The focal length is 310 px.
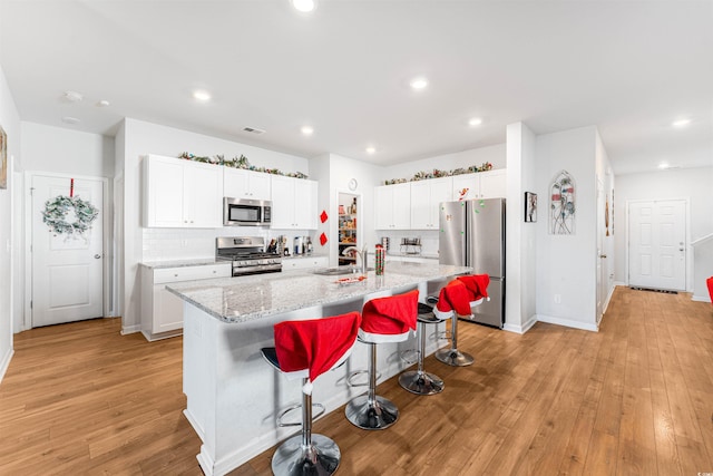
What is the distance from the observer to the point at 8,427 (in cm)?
209

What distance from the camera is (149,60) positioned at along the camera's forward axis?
8.42ft

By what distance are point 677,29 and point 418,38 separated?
69.8 inches

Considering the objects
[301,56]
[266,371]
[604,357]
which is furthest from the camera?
[604,357]

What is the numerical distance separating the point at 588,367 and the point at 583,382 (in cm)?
42

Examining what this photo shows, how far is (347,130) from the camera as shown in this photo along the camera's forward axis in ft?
14.1

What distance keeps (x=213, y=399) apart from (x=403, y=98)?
308cm

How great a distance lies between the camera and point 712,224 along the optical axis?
6.27 meters

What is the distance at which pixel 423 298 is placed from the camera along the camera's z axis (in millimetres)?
3275

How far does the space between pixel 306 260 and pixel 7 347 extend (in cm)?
338

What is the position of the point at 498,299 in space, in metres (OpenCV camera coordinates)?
(1.89, 0.82, 4.13)

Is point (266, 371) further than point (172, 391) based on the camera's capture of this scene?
No

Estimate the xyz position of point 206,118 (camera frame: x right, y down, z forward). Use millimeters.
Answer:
(-1863, -1482, 3850)

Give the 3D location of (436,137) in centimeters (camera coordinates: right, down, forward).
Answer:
(117, -148, 457)

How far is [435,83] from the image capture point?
9.48 feet

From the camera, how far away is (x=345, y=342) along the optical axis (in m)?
1.68

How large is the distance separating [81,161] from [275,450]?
4828mm

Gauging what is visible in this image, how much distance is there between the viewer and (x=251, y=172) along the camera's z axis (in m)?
4.76

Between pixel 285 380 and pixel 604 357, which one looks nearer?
pixel 285 380

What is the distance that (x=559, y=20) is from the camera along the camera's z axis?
2055mm

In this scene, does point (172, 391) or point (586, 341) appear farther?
point (586, 341)

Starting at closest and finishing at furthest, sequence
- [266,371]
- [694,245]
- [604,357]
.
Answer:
1. [266,371]
2. [604,357]
3. [694,245]

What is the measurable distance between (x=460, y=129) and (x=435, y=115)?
715 millimetres
